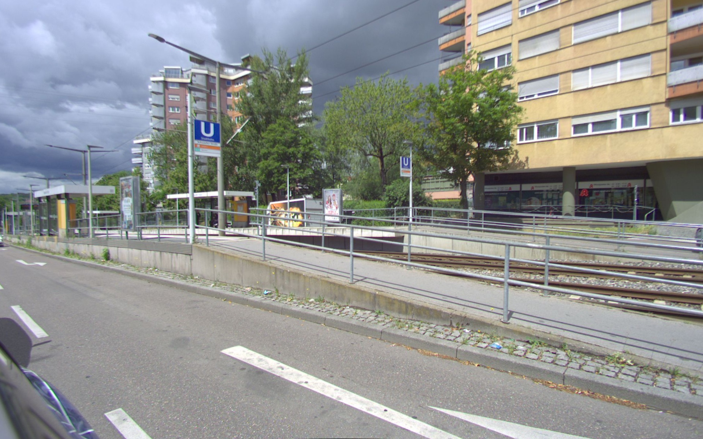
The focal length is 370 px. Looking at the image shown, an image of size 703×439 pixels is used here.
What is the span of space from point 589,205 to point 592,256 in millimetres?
13529

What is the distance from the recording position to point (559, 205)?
26.8 m

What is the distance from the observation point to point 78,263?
14954 millimetres

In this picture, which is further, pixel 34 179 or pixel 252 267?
pixel 34 179

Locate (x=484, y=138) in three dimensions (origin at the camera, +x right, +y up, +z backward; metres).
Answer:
(8.43, 4.74, -22.29)

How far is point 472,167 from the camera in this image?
78.4ft

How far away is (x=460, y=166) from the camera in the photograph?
76.9 ft

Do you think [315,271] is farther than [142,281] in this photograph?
No

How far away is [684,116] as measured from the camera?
19.1 metres

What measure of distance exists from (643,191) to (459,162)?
1222cm

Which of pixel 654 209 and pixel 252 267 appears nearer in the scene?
pixel 252 267

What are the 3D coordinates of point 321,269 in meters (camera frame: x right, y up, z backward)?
(-0.46, -0.93, -6.77)

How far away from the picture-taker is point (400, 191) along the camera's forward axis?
28674mm

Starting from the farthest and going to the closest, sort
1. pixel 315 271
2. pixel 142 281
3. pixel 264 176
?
pixel 264 176 → pixel 142 281 → pixel 315 271

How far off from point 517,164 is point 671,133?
7893 mm

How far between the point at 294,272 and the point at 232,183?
54.4 meters

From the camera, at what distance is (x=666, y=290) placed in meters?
7.15

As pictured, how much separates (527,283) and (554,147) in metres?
18.8

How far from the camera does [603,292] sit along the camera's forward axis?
717cm

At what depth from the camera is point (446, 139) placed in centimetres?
2217

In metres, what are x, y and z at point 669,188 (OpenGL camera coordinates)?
(18.12, 1.63, -20.48)

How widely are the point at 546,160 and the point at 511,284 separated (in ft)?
61.1

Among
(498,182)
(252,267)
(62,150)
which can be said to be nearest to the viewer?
(252,267)
